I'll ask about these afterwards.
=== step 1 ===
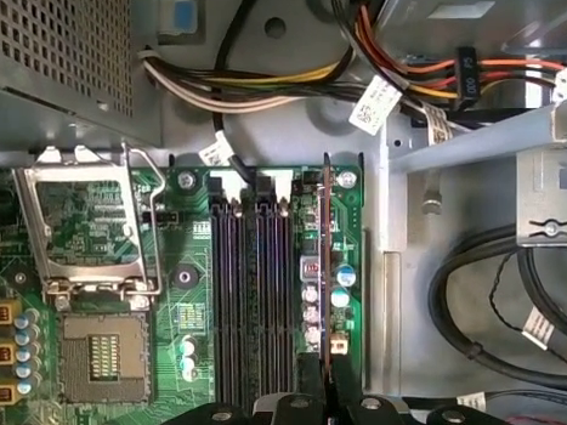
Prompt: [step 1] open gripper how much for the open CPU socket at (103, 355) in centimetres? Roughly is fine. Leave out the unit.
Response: 4

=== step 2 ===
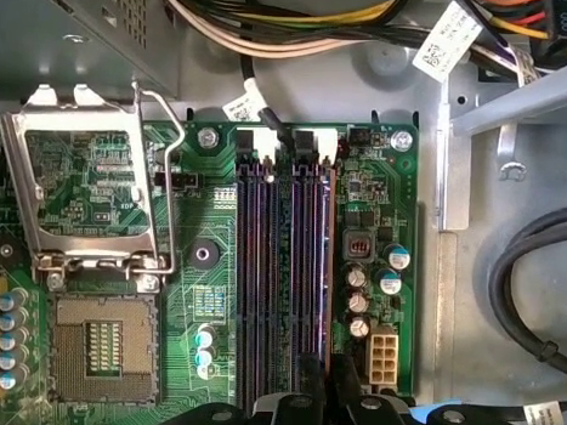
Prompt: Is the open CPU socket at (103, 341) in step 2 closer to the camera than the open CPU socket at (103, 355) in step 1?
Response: yes

